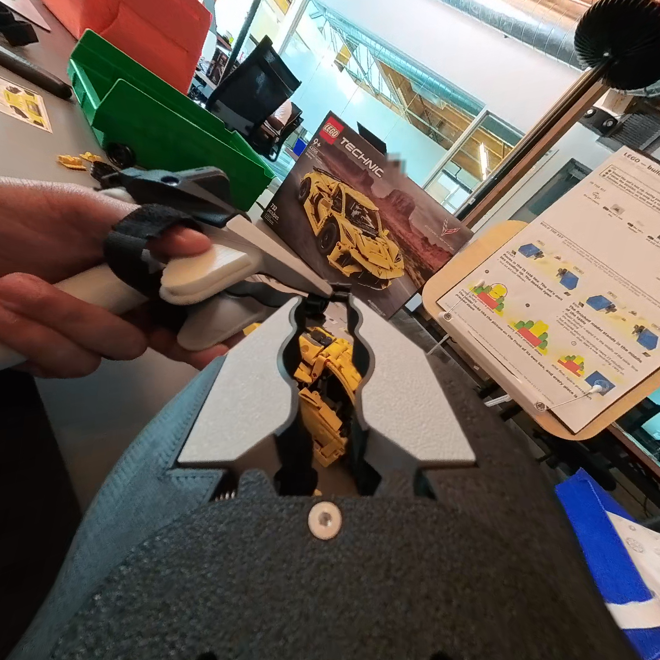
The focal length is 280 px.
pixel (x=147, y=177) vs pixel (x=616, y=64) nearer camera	Pixel (x=147, y=177)
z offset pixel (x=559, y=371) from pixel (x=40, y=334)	0.314 m
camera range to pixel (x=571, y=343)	0.439 m
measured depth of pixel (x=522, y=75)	3.076 m
